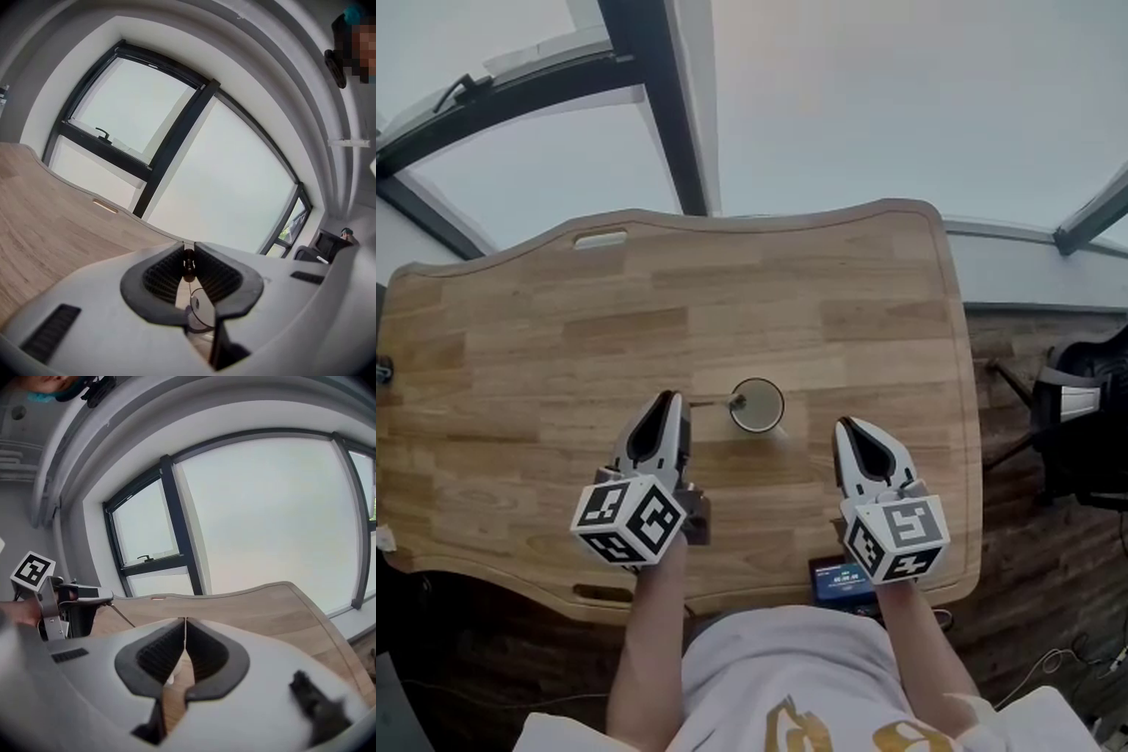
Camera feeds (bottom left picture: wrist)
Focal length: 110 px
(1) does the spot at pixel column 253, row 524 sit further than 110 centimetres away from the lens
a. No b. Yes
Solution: a.
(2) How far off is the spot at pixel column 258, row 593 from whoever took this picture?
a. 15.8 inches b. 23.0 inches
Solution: a.
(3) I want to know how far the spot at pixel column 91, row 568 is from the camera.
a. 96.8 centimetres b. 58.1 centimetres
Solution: a.
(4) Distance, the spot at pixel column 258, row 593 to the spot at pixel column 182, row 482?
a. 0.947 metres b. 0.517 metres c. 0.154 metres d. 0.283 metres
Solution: a.
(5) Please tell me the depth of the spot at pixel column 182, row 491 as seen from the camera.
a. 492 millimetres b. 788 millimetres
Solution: b.
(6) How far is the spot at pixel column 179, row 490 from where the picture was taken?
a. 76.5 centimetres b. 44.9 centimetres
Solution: a.
